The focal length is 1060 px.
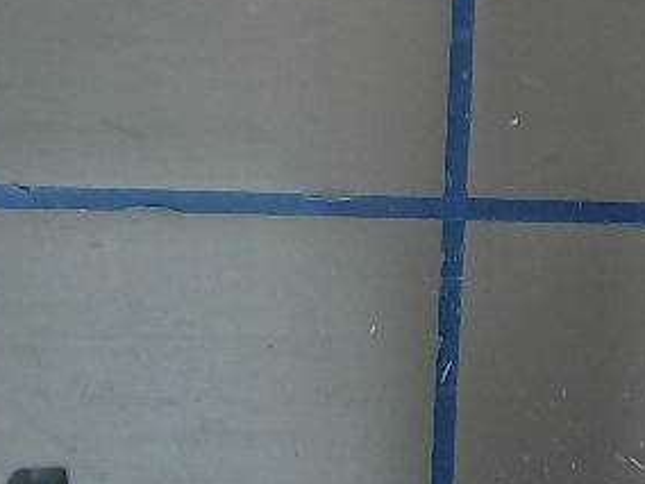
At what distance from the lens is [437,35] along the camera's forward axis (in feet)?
1.47

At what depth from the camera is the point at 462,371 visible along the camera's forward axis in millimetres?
470

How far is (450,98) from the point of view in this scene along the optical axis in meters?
0.45

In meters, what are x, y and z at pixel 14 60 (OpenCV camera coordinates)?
(-0.133, -0.079, 0.456)

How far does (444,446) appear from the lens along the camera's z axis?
47.6cm

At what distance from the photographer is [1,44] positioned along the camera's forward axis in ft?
1.49

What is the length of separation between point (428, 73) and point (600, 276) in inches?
4.54

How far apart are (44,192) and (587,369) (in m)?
0.25

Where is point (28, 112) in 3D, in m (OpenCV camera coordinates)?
(-0.128, -0.056, 0.459)

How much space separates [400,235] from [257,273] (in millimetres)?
65

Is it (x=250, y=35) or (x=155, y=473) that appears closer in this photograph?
(x=250, y=35)

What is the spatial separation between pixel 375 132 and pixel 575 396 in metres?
0.15

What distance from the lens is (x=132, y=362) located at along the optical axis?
47.5 centimetres

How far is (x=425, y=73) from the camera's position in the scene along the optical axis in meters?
0.45

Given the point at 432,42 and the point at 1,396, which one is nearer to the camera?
the point at 432,42

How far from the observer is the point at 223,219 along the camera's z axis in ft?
1.52

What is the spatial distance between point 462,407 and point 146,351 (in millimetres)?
142

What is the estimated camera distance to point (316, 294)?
467 mm

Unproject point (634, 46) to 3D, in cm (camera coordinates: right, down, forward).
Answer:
(13.1, -8.2, 44.7)

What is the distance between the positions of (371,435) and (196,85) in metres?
0.17

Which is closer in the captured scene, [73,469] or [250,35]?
[250,35]
